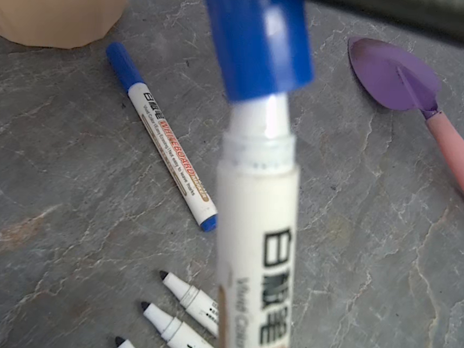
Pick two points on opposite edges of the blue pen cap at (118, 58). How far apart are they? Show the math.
Physical size ≈ 3.2 cm
Edge pixels: (110, 43), (133, 84)
Size in pixels = √((133 − 110)² + (84 − 43)²) = 47 px
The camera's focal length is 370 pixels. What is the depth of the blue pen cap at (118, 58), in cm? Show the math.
Distance from the camera = focal length × physical size ÷ size in pixels = 370 × 3.2 ÷ 47 = 25.2 cm
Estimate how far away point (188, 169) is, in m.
0.227
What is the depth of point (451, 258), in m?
0.304
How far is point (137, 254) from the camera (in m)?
0.208
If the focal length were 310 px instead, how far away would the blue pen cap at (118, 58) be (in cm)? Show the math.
Distance from the camera = focal length × physical size ÷ size in pixels = 310 × 3.2 ÷ 47 = 21.1 cm
